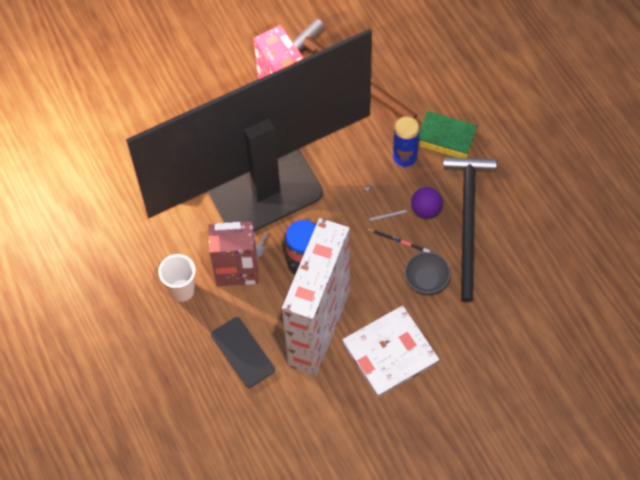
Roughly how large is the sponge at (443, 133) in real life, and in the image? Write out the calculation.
Real span ≈ 11.4 cm
Endpoints: (421, 127), (472, 142)
Span in the image = √((472 − 421)² + (142 − 127)²) = 53 px
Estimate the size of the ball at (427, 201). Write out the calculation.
Real span ≈ 6.4 cm
Endpoints: (427, 187), (427, 218)
Span in the image = 218 − 187 = 31 px
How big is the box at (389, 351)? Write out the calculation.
Real span ≈ 14.3 cm
Endpoints: (360, 368), (421, 333)
Span in the image = √((421 − 360)² + (368 − 333)²) = 70 px
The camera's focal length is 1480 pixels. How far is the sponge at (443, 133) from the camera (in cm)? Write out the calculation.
Distance from the camera = focal length × real span / span in the image = 1480 × 11.4 / 53 = 318.3 cm
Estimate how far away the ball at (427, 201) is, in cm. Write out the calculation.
Distance from the camera = focal length × real span / span in the image = 1480 × 6.4 / 31 = 305.5 cm
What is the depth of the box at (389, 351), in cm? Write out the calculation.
Distance from the camera = focal length × real span / span in the image = 1480 × 14.3 / 70 = 302.3 cm
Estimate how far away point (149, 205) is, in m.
2.974
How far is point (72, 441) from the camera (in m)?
2.925
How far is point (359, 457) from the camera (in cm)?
289.9
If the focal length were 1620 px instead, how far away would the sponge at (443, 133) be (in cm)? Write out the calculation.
Distance from the camera = focal length × real span / span in the image = 1620 × 11.4 / 53 = 348.5 cm
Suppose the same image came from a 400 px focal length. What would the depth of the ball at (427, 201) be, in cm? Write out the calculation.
Distance from the camera = focal length × real span / span in the image = 400 × 6.4 / 31 = 82.6 cm
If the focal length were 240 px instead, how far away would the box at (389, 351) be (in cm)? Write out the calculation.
Distance from the camera = focal length × real span / span in the image = 240 × 14.3 / 70 = 49.0 cm
